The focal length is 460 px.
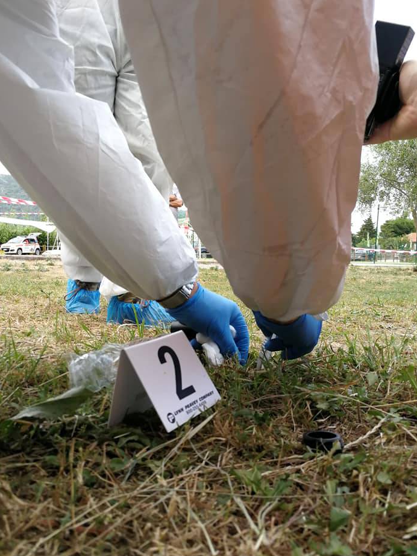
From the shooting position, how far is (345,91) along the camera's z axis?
0.55 m

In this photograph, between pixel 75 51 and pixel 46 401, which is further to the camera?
pixel 75 51

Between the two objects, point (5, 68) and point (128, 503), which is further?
point (5, 68)

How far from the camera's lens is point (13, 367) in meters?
0.97

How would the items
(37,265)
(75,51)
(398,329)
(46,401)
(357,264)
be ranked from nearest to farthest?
(46,401)
(75,51)
(398,329)
(37,265)
(357,264)

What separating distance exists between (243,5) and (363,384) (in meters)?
0.72

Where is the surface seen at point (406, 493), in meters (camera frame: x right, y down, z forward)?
(0.23, 0.25, 0.53)

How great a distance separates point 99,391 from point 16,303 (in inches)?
72.4

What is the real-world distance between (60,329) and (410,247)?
4683cm

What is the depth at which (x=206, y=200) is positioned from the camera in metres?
0.68

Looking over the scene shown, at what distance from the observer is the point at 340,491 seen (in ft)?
1.71

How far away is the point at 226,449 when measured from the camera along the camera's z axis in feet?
2.10

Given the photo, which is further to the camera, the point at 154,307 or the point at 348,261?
the point at 154,307

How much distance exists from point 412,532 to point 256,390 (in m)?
0.46

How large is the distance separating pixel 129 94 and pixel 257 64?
4.28 feet

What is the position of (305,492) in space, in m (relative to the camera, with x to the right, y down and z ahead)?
(0.11, 0.25, 0.54)

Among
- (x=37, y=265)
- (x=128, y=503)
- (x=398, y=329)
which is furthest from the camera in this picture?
(x=37, y=265)

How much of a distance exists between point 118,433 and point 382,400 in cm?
47

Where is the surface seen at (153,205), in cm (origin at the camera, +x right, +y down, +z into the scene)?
(-11, -14, 92)

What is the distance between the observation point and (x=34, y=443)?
627 mm

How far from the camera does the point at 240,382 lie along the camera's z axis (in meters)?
0.93

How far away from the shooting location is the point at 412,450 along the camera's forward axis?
618 millimetres

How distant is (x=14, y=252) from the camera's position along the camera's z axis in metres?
16.5
